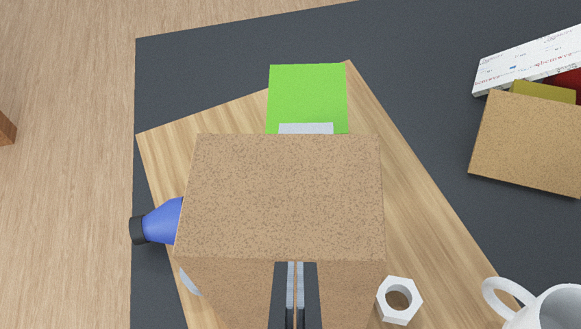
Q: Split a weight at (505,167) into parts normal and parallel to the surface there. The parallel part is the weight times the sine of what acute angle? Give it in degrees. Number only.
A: 36
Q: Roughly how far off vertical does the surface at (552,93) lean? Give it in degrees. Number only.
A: 90
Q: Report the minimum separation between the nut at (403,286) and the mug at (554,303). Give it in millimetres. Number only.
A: 52
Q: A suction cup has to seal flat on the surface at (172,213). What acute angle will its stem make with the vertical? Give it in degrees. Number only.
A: 7
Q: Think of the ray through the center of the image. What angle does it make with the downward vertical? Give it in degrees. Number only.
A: 33
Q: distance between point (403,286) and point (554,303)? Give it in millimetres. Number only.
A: 127
